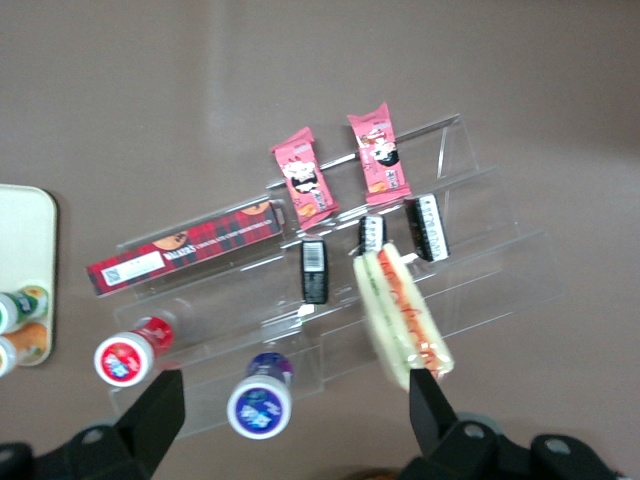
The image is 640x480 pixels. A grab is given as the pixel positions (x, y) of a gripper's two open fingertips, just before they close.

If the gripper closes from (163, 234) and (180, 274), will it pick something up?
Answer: Yes

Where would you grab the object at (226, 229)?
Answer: [[183, 224], [201, 270]]

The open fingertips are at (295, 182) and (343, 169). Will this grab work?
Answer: No

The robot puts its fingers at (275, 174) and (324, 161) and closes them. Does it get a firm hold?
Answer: Yes

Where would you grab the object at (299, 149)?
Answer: [[279, 179], [323, 161]]

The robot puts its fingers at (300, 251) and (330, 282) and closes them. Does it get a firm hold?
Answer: No

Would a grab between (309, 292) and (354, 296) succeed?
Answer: No

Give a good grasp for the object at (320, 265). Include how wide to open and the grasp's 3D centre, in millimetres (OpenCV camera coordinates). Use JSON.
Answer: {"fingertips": [[293, 267], [336, 266]], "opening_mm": 51, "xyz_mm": [-11, 32, 455]}

